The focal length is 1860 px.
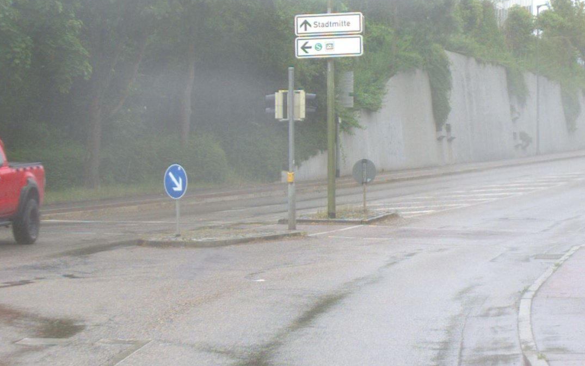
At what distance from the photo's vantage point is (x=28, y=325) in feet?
60.3

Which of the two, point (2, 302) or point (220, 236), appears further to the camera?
point (220, 236)

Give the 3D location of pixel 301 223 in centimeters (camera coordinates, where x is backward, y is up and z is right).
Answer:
(-4103, -88, 20)

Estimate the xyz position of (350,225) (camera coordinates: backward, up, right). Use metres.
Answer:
(-40.63, -0.93, 1.26)

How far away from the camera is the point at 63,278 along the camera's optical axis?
87.6 ft

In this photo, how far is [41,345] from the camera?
1691 cm

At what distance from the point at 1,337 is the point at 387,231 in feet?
72.1

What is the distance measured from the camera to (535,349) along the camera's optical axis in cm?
1716

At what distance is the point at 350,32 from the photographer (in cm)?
4094

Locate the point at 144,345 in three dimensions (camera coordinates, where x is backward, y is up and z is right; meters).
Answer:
(-17.19, -1.49, -1.37)

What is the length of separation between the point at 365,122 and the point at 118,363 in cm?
5834

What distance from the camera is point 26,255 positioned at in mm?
31201

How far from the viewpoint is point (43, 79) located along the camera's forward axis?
47688mm

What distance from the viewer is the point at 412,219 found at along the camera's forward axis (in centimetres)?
4341

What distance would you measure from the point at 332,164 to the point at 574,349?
52.8 m

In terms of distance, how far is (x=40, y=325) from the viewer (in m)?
18.7

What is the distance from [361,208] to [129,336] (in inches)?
1037

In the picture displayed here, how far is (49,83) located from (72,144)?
8.29m

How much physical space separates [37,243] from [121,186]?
24347mm
